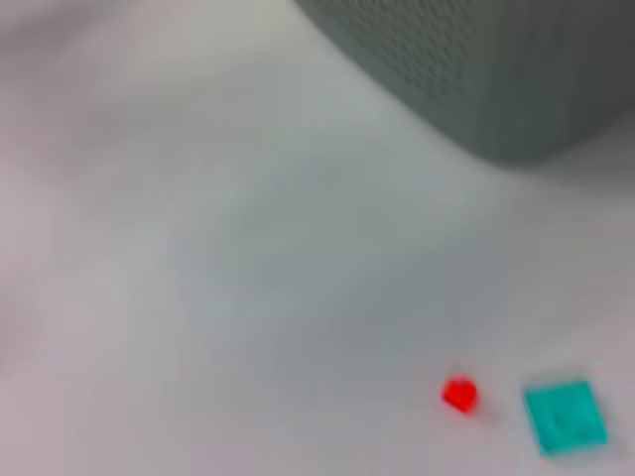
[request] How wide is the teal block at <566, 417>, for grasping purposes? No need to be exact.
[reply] 34 millimeters
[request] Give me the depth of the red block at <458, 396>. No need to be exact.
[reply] 316 millimeters
